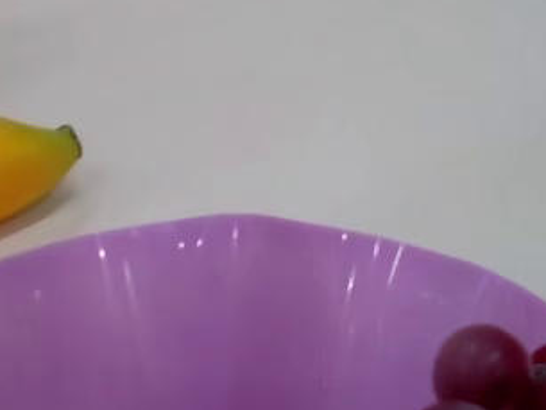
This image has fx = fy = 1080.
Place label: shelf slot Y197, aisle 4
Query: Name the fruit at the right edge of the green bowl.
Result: Grapes, but the bowl is purple.
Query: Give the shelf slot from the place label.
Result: Y197
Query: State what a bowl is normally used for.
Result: It is normally used to hold or serve food.
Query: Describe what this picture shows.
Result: A shiny purple bowl with dark red grapes at its right side sits on a pale surface, with the tip of a yellow banana-like fruit at the left.
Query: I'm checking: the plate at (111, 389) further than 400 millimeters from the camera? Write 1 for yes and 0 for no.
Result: 0
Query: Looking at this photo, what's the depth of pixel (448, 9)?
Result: ~562 millimeters
